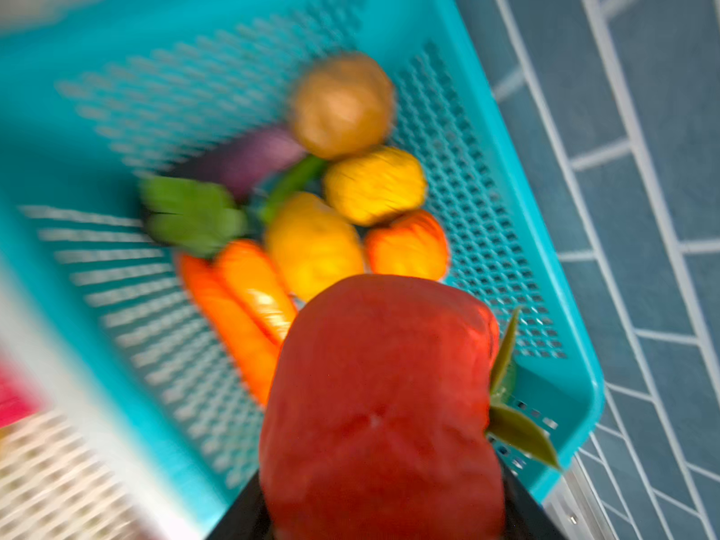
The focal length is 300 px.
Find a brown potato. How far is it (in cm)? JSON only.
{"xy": [342, 105], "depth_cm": 19.7}
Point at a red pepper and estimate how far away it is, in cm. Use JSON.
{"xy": [383, 397], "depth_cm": 6.6}
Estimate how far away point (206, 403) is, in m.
0.170
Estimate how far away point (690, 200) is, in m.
0.160
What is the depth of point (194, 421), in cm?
15.3
